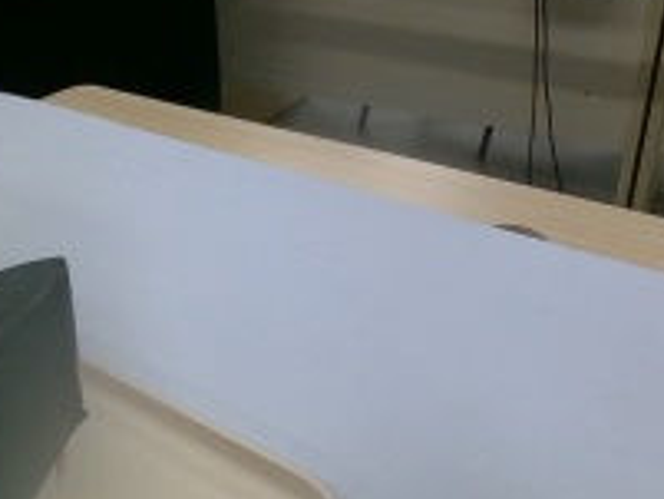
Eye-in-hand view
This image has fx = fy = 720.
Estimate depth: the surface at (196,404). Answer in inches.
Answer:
From the viewpoint of this photo, the surface at (196,404) is 13.6 in away.
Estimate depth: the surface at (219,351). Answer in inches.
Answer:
From the viewpoint of this photo, the surface at (219,351) is 14.8 in away.
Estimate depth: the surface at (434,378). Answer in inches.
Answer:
From the viewpoint of this photo, the surface at (434,378) is 13.9 in away.
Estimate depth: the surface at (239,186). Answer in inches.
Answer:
From the viewpoint of this photo, the surface at (239,186) is 21.1 in away.
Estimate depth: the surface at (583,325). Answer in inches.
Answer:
From the viewpoint of this photo, the surface at (583,325) is 15.1 in away.
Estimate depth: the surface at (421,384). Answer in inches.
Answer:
From the viewpoint of this photo, the surface at (421,384) is 13.8 in away.
